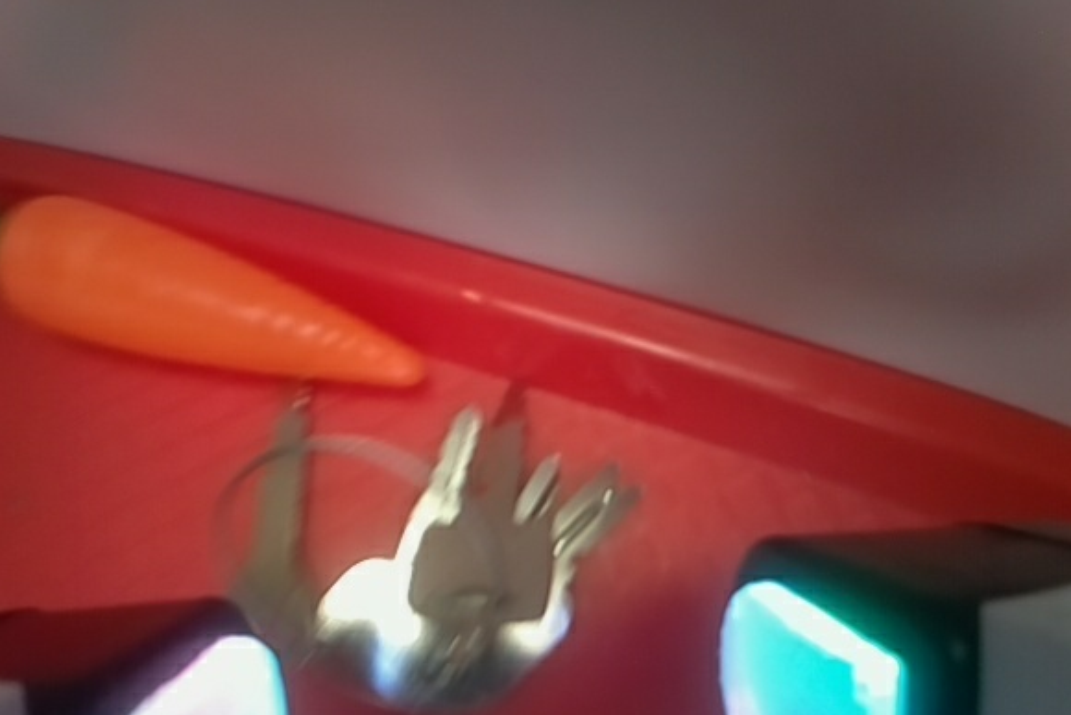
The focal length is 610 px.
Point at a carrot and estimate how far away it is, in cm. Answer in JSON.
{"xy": [91, 272], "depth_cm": 11.4}
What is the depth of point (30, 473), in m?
0.126
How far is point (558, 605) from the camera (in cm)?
11.0
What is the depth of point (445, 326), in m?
0.122
